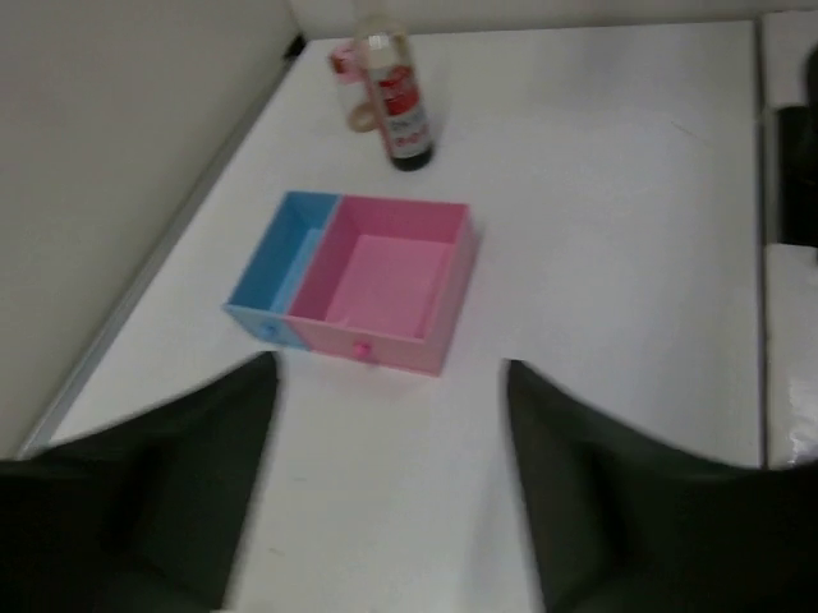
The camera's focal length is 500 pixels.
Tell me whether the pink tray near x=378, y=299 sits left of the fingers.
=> Yes
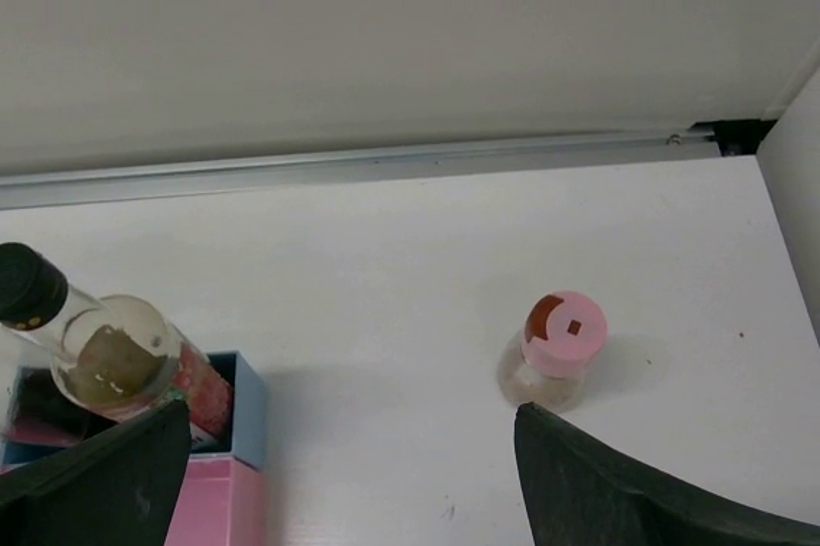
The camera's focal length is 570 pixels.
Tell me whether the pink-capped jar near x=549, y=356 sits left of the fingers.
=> No
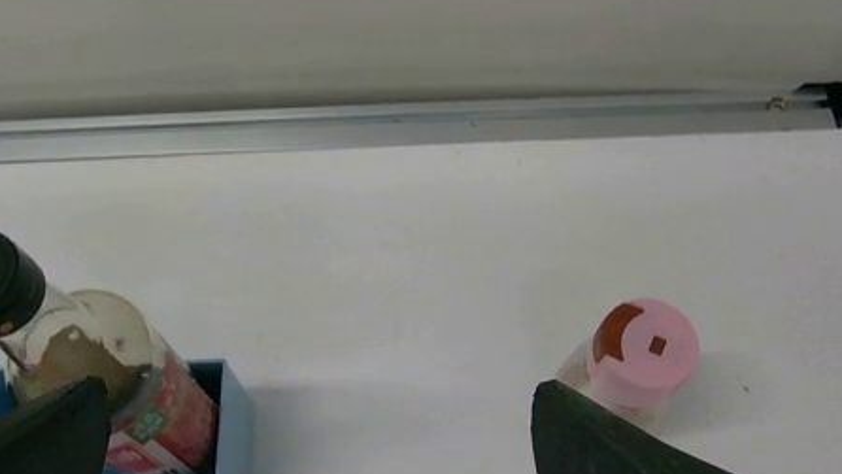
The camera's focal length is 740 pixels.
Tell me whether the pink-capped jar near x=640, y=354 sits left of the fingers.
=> No
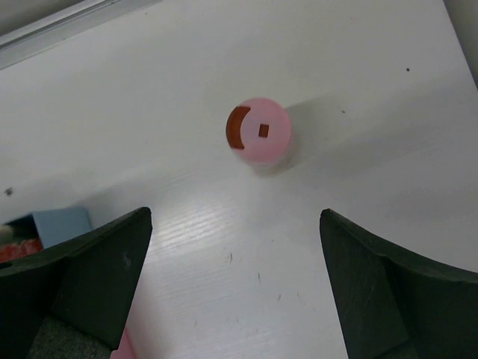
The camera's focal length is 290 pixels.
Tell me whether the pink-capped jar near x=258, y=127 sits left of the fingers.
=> No
